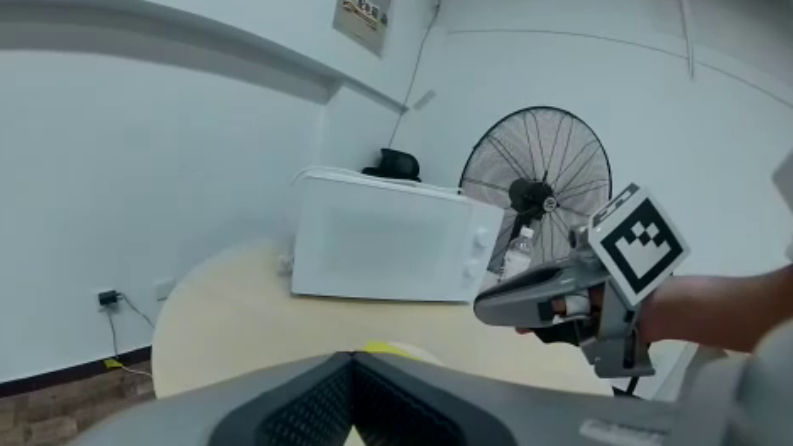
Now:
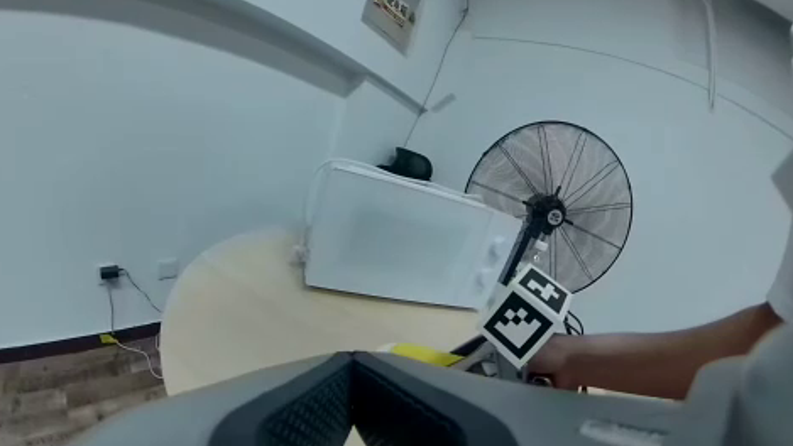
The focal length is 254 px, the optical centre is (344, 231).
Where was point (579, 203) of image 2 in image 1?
[564, 186]
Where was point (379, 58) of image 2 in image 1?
[355, 62]
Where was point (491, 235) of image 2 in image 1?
[473, 227]
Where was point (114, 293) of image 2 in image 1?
[114, 317]
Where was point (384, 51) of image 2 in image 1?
[359, 55]
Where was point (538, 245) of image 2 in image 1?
[524, 232]
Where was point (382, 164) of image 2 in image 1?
[368, 167]
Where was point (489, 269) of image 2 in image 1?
[475, 260]
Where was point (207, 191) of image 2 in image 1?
[196, 210]
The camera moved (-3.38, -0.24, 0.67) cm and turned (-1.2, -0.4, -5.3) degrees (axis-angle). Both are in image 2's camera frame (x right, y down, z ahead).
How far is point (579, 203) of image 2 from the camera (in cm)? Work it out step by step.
Match in image 1: (564, 186)
Lens distortion: too large to triangulate
Estimated depth ≈ 87.4 cm
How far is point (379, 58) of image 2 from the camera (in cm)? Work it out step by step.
Match in image 1: (355, 62)
Lens distortion: too large to triangulate
Estimated depth ≈ 118.7 cm
